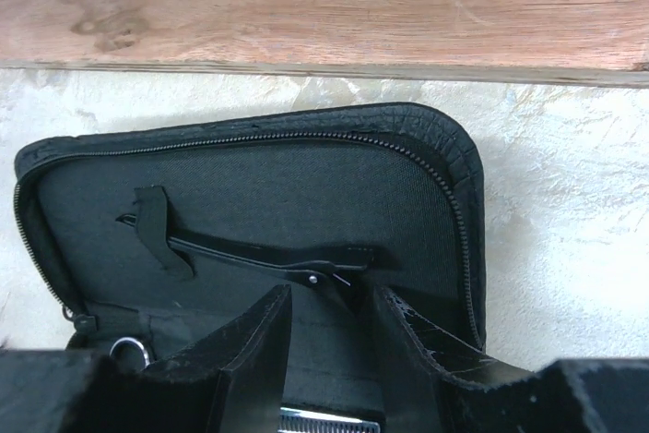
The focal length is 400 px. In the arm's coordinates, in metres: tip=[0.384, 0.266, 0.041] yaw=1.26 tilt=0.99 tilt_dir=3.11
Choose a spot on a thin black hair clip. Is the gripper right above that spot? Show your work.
Thin black hair clip: at (250, 255)
Spot straight below the gripper: (330, 298)
Offset right in the picture ~ -0.034 m
Offset up in the picture ~ 0.016 m
Picture right, in the arm's axes = (cos(yaw), sin(yaw)) = (cos(1.26), sin(1.26)) = (0.306, 0.952)
Picture up, in the arm's axes = (-sin(yaw), cos(yaw)) = (-0.952, 0.306)
Move = offset right * picture right + offset up * picture up = -0.034 * (0.306, 0.952) + 0.016 * (-0.952, 0.306) = (-0.026, -0.027) m
New position = tip + move = (0.384, 0.266) + (-0.026, -0.027) = (0.358, 0.239) m
Length of the move = sqrt((-0.026)**2 + (-0.027)**2) = 0.037 m
Lined up (within 0.02 m)? 0.037 >= 0.02, so no
